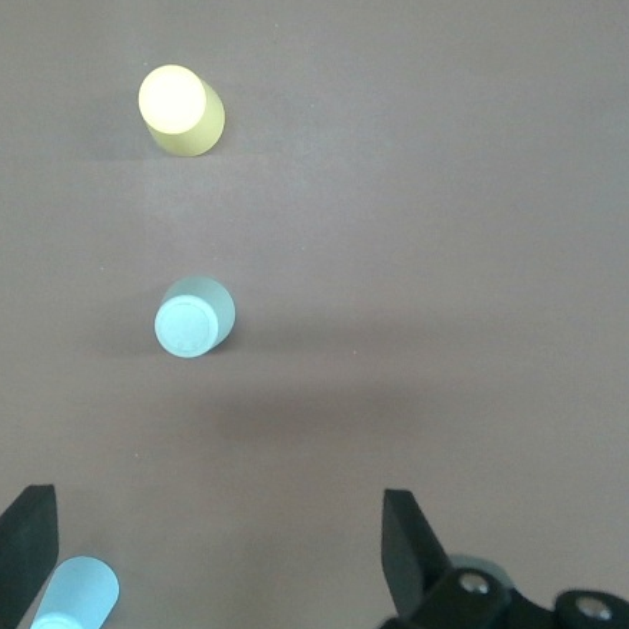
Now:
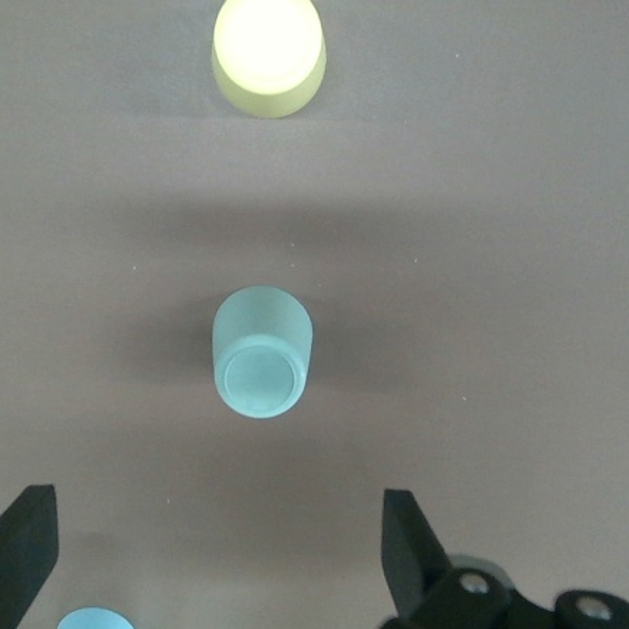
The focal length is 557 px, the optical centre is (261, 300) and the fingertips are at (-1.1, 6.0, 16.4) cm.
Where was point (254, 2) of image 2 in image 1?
[161, 78]
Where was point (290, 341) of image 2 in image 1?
[207, 301]
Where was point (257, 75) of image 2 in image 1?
[165, 122]
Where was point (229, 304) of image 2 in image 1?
[171, 288]
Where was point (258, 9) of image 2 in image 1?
[165, 82]
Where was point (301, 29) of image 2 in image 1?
[192, 92]
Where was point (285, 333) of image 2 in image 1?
[205, 296]
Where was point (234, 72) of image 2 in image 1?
[152, 122]
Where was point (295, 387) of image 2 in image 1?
[211, 331]
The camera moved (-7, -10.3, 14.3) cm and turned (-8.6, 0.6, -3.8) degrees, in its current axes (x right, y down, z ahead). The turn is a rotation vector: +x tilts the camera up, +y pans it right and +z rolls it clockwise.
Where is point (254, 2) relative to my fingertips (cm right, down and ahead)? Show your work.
Match in image 1: (161, 78)
Lens distortion: small
Without the rotation = (161, 78) rotated by (8.6, -0.6, 3.8) degrees = (166, -33)
Shift in x = 166 - 254 = -88 px
Pixels from centre = 166 - 261 = -95 px
Depth = (focal length * move right - pixels from centre * move ahead) / shift = (557 * (-7) - (-95) * 14.3) / (-88) = (-3899 - (-1358.5)) / (-88) = -2540.5 / (-88) = 28.9 cm
Right of the camera = (x - centre x) * depth / focal length = (254 - 261) * 28.9 / 557 = -0.4 cm
Down from the camera = (y - centre y) * depth / focal length = (2 - 300) * 28.9 / 557 = -15.5 cm
Offset = (right, down, depth) - fingertips = (-0.4, -15.5, 28.9) - (-1.1, 6.0, 16.4) = (0.7, -21.5, 12.5) cm
Is that point where the fingertips would close? no
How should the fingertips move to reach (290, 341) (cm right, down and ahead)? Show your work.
Match in image 1: (207, 301)
Lens distortion: small
Without the rotation = (207, 301) rotated by (8.6, -0.6, 3.8) degrees = (203, 213)
Shift in y = 213 - 341 = -128 px
Pixels from centre = 213 - 300 = -87 px
Depth = (focal length * move down - pixels from centre * move ahead) / shift = (557 * (-10.3) - (-87) * 14.3) / (-128) = (-5737.1 - (-1244.1)) / (-128) = -4493 / (-128) = 35.1 cm
Right of the camera = (x - centre x) * depth / focal length = (290 - 261) * 35.1 / 557 = 1.8 cm
Down from the camera = (y - centre y) * depth / focal length = (341 - 300) * 35.1 / 557 = 2.6 cm
Offset = (right, down, depth) - fingertips = (1.8, 2.6, 35.1) - (-1.1, 6.0, 16.4) = (2.9, -3.4, 18.7) cm
Is that point where the fingertips would close? no
